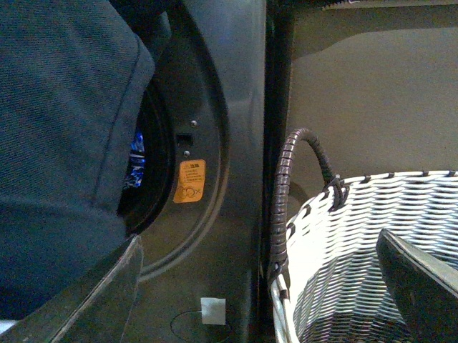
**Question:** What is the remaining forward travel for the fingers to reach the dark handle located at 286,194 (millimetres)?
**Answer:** 91 mm

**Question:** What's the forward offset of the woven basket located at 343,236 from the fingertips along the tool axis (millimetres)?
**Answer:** 198 mm

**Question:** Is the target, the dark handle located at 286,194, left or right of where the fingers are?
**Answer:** right

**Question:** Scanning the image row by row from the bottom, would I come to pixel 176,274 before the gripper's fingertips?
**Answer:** yes

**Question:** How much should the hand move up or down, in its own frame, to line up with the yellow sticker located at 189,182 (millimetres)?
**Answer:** down 116 mm

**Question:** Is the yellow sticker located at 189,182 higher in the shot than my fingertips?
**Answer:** yes

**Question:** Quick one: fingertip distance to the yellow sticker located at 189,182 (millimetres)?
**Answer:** 261 mm

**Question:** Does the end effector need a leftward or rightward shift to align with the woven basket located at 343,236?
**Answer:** right

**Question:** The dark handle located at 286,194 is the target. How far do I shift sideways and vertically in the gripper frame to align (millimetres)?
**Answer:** right 32 mm, then down 42 mm

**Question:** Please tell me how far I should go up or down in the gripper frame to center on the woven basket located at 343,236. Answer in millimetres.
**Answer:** down 179 mm

